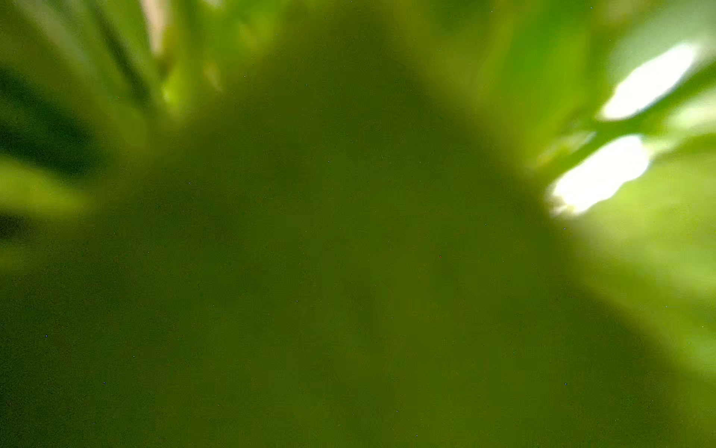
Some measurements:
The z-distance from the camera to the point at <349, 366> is 4.1 cm.
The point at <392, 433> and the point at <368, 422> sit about 0.5 cm from each other.
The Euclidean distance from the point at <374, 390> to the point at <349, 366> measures 0.9 cm.
